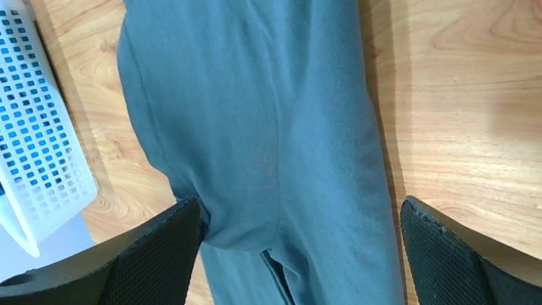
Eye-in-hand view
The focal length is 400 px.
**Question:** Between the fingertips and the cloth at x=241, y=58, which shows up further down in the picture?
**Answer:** The fingertips

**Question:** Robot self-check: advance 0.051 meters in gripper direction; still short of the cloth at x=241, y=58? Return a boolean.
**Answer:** True

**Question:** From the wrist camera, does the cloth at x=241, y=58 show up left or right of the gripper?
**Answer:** Left

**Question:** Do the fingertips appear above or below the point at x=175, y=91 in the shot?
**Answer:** Below

